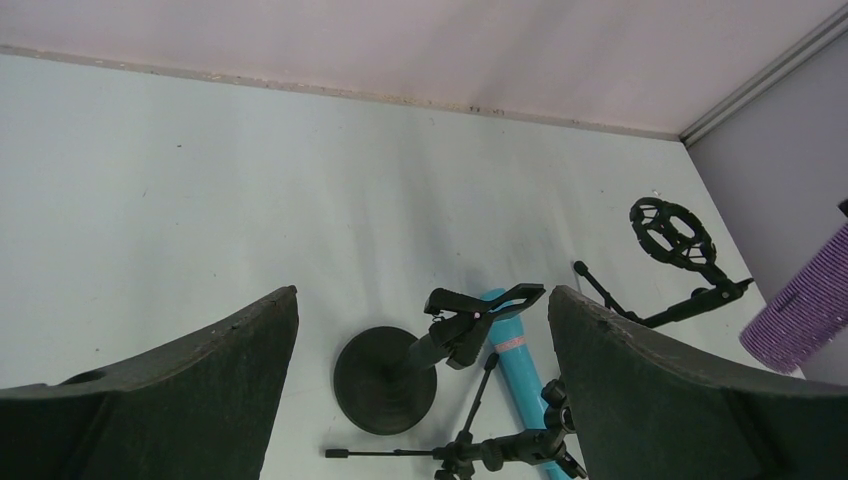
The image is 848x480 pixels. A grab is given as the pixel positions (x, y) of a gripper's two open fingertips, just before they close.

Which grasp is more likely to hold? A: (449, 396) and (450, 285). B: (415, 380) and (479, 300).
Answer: A

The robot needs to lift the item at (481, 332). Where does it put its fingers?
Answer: [[463, 276], [498, 378]]

